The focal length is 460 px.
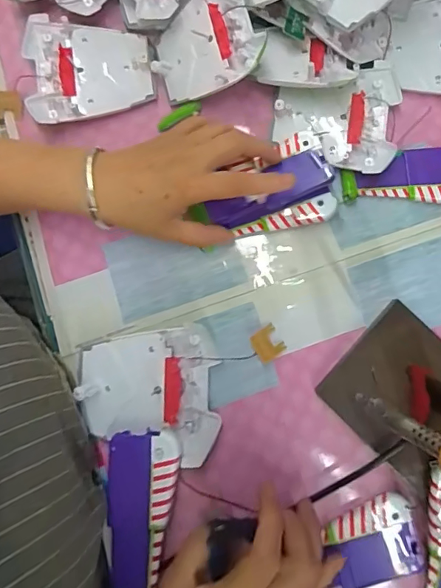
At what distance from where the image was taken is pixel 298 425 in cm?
39.4

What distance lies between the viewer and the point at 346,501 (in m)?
0.392

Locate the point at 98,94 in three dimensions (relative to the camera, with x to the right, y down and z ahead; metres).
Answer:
(-0.106, -0.185, 0.404)

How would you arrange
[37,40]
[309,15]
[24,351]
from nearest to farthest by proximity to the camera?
[24,351] < [309,15] < [37,40]

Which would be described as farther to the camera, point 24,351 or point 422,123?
point 422,123

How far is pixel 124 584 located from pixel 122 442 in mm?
97

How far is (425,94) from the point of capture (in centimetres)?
37.7

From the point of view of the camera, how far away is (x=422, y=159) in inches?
14.71

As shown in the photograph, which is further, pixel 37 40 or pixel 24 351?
pixel 37 40

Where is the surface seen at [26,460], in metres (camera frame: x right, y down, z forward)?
(-0.103, 0.084, 0.296)

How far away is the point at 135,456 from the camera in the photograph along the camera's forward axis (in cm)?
38.6

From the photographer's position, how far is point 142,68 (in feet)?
1.309

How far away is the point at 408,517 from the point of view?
0.374 m

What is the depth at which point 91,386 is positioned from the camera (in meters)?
0.397

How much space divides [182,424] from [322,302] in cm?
14.5

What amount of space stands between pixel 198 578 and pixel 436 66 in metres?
0.437

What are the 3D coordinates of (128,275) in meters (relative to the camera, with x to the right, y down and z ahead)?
(-0.074, -0.024, 0.414)

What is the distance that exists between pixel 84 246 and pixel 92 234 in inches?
0.47

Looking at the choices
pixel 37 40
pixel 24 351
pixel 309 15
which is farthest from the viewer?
pixel 37 40

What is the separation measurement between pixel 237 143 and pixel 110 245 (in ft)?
0.480

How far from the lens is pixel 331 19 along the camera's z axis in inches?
13.37
